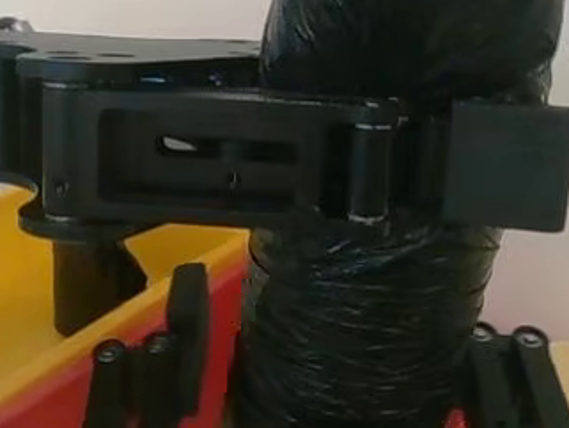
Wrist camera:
For the spot at column 110, row 285 versus the spot at column 463, row 267, closer to the camera is the spot at column 463, row 267.
The spot at column 445, row 315 appears at a camera distance of 0.110m.
In camera coordinates, the spot at column 318, row 272 has a depth of 0.117m.
Given the spot at column 328, row 171 and the spot at column 280, row 364, the farther one from the lens is the spot at column 280, row 364.
